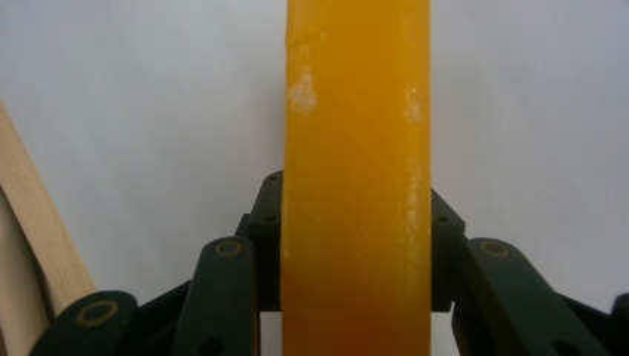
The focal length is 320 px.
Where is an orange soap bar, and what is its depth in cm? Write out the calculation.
Pixel: (356, 166)
Edges: (285, 178), (429, 178)
Span in the image = 429 − 285 = 144 px
Physical span ≈ 3.1 cm
Depth = focal length × physical span / span in the image = 320 × 3.1 / 144 = 6.9 cm
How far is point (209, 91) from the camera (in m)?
0.130
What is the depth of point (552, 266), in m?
0.122
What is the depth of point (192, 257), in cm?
12.9
